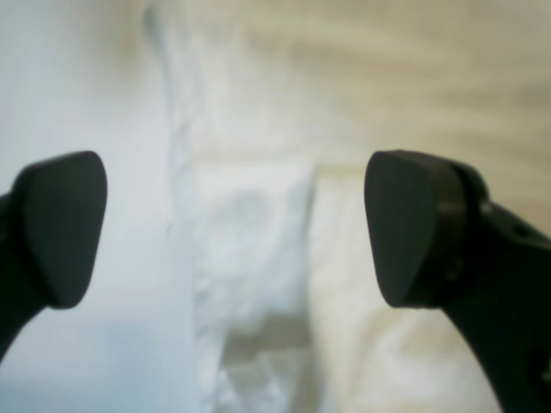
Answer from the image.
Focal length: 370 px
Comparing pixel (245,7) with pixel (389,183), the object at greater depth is pixel (245,7).
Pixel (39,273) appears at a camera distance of 7.0 cm.
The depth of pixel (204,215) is 17.4 cm.
